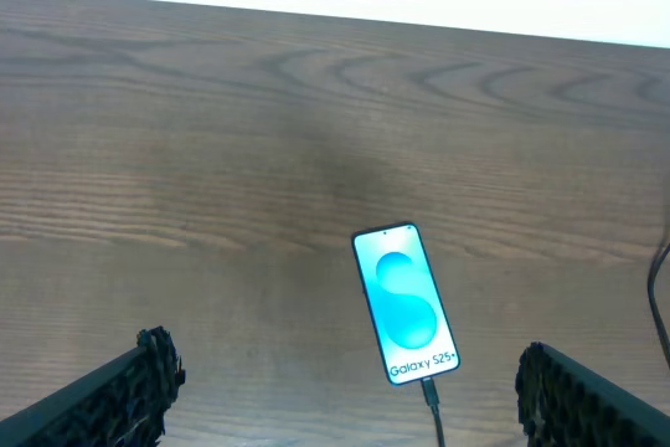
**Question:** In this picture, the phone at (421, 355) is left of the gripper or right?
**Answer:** I'm going with right.

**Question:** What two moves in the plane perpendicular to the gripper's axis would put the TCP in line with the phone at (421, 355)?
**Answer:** It's 7.3 cm right and 22.2 cm down.

